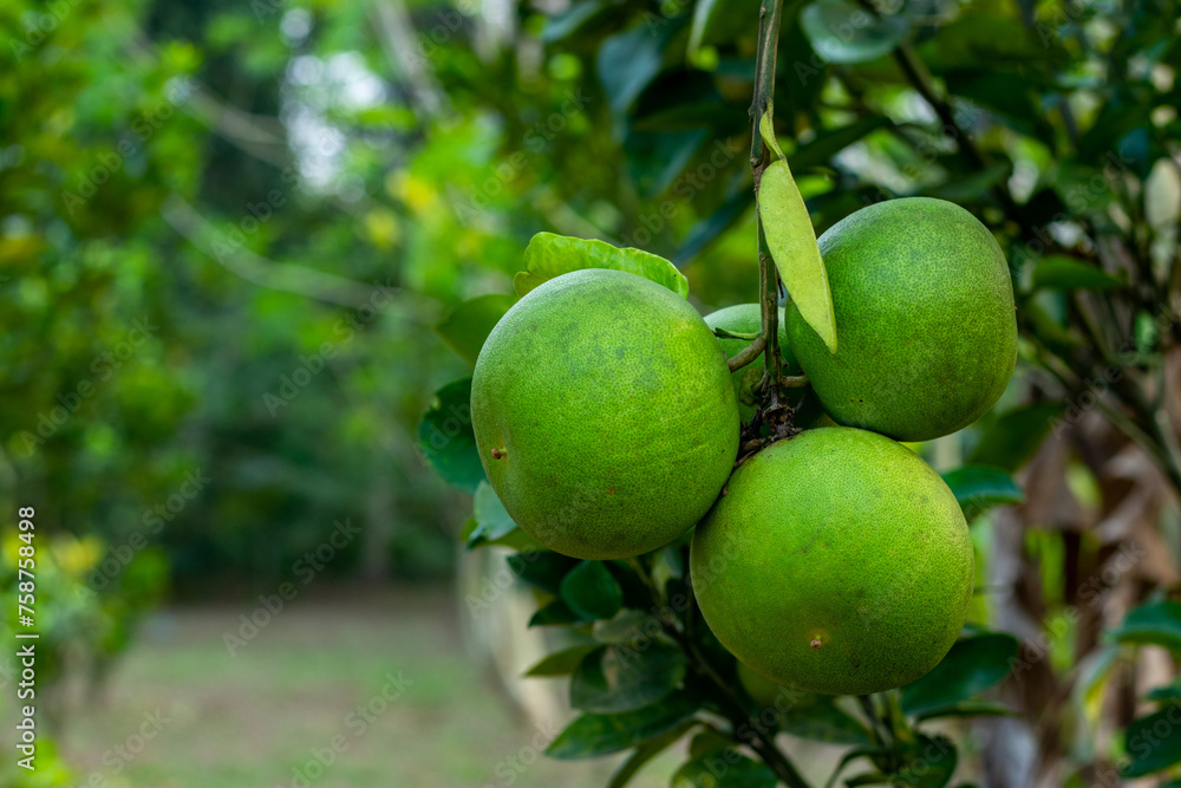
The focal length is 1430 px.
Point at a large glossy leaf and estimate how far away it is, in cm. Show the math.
Position in the image: (796, 249)
Endpoints: (768, 167), (832, 351)
Span in the image = √((832 − 768)² + (351 − 167)²) = 195 px
True span ≈ 8.4 cm
Distance from the camera = focal length × true span ÷ span in the image = 1430 × 8.4 ÷ 195 = 61.6 cm
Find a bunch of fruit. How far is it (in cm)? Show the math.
Position in the image: (802, 501)
Endpoints: (476, 430), (986, 411)
Span in the image = √((986 − 476)² + (430 − 411)²) = 510 px
True span ≈ 23.4 cm
Distance from the camera = focal length × true span ÷ span in the image = 1430 × 23.4 ÷ 510 = 65.6 cm
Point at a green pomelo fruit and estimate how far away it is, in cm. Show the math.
Position in the image: (604, 415)
Endpoints: (578, 271), (627, 557)
Span in the image = √((627 − 578)² + (557 − 271)²) = 290 px
True span ≈ 13.2 cm
Distance from the camera = focal length × true span ÷ span in the image = 1430 × 13.2 ÷ 290 = 65.1 cm
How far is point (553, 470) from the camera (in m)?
0.64
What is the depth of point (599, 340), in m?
0.65
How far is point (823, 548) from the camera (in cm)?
63.6
